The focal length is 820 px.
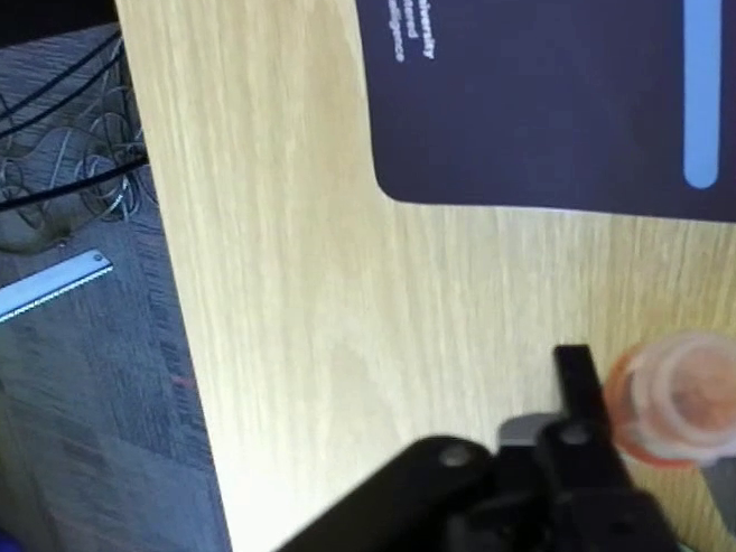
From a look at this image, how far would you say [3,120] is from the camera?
160.9 centimetres

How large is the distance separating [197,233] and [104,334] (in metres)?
1.505

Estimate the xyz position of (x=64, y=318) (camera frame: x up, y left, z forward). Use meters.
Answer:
(-0.090, 0.616, 1.820)

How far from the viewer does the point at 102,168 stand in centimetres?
152.6

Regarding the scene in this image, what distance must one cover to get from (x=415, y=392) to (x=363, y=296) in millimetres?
41

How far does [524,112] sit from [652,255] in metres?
0.055

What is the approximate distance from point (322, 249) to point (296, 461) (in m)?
0.113

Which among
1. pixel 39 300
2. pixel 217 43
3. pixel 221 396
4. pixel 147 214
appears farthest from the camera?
pixel 147 214

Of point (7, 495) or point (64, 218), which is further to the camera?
point (7, 495)

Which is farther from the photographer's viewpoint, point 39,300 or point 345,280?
point 39,300

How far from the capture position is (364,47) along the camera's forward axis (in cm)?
24.2

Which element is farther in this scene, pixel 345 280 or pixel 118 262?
pixel 118 262

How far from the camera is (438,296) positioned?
280 millimetres

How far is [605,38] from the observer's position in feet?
0.672

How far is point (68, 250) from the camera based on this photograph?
67.01 inches

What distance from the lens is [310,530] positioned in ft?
0.343

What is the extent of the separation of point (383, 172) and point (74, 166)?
1424 millimetres

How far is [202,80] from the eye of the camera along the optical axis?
29.8 cm

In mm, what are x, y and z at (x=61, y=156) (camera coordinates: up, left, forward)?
(212, 536, 1579)

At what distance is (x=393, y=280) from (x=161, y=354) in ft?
4.772

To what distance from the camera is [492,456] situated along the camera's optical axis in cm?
12.0

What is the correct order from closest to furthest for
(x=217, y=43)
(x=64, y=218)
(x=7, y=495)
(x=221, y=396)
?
(x=217, y=43) → (x=221, y=396) → (x=64, y=218) → (x=7, y=495)

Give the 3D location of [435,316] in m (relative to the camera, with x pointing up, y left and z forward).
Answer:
(-0.014, -0.023, 0.284)
